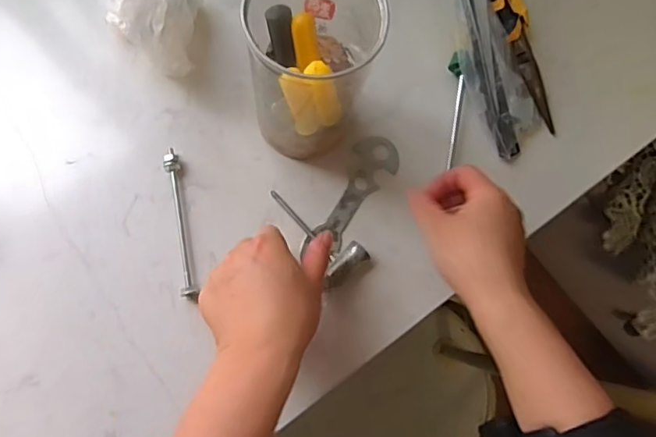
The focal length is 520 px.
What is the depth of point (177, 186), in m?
0.43
